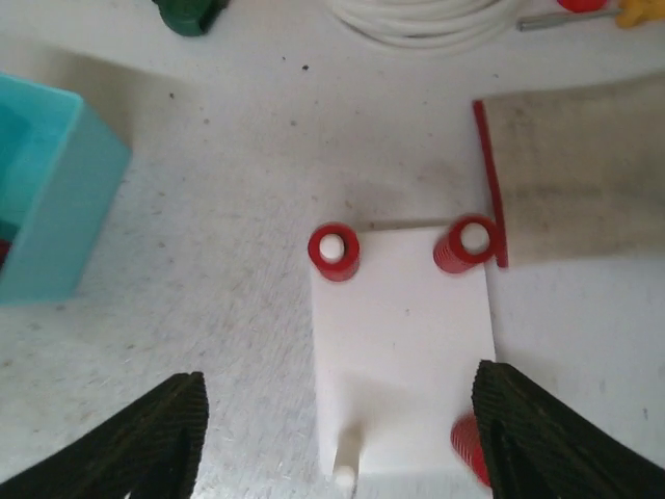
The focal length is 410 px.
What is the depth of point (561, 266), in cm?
28.6
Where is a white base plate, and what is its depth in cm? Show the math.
Location: (402, 332)
Edges: (398, 231), (410, 472)
Apparent size = √((410 − 398)² + (472 − 231)²) = 241 px
Actual size ≈ 15.8 cm
Distance from the camera = focal length × actual size ÷ apparent size = 410 × 15.8 ÷ 241 = 26.9 cm
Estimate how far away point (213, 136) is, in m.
0.32
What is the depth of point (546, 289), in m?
0.28
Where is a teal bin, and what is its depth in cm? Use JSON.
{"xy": [63, 160], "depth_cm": 25.1}
